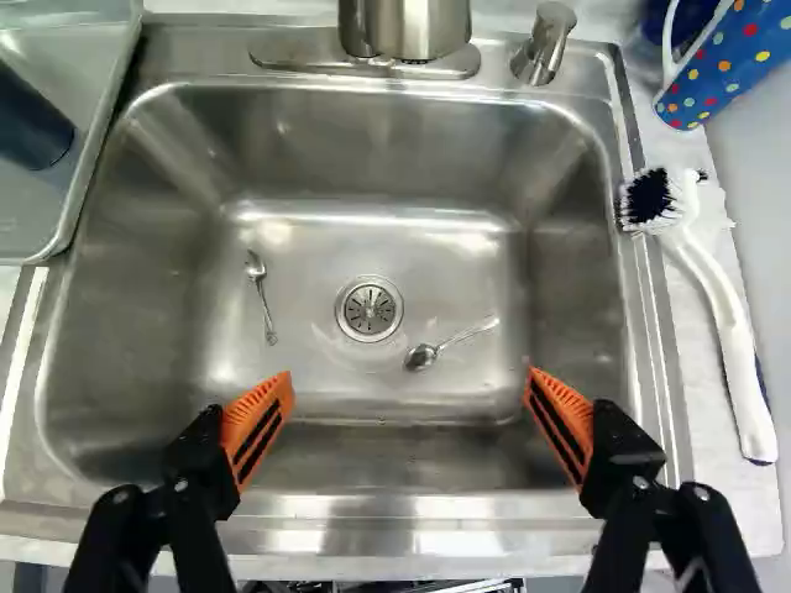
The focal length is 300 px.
[INFO] the drain seen at 368,308 width, estimated: 11cm
[INFO] the faucet seen at 537,58 z-depth: 32cm
